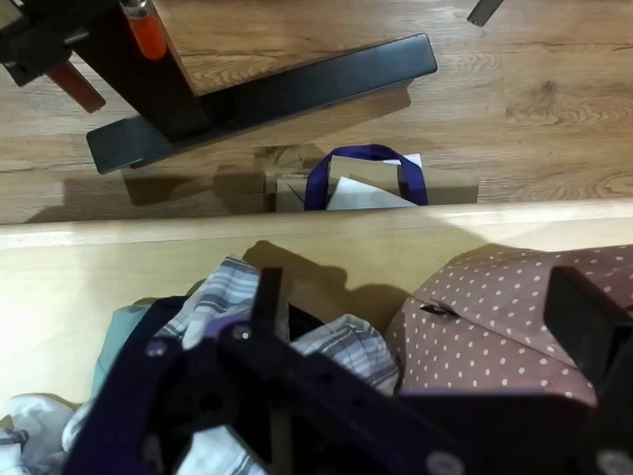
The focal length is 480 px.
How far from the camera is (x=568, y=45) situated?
1060 mm

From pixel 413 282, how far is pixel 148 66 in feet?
1.245

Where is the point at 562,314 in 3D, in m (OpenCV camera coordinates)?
(0.077, 0.024, 0.149)

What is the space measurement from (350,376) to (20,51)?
332mm

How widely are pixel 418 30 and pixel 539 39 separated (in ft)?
0.894

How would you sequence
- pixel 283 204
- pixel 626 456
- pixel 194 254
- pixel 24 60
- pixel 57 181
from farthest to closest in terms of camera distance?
1. pixel 57 181
2. pixel 283 204
3. pixel 194 254
4. pixel 24 60
5. pixel 626 456

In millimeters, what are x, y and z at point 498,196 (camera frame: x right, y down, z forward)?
(400, -91, 1056)

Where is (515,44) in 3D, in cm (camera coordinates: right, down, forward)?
(43.8, -42.3, 105.2)

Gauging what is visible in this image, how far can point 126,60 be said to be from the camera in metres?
0.495

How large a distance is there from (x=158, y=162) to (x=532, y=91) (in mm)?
822

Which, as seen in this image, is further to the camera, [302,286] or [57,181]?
[57,181]

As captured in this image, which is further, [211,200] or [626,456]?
[211,200]

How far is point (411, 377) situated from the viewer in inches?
17.05

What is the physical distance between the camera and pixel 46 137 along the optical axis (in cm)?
102.9

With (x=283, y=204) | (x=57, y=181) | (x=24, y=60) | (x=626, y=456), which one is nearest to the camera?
(x=626, y=456)

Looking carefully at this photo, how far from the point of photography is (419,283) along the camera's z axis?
1.847 feet

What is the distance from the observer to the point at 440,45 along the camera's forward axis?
3.417ft

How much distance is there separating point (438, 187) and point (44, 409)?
2.056ft

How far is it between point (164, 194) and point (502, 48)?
2.599 feet

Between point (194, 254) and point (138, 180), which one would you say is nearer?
point (194, 254)

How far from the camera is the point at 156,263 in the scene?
0.540m

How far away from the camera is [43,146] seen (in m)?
1.029

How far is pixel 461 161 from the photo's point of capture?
105.0cm
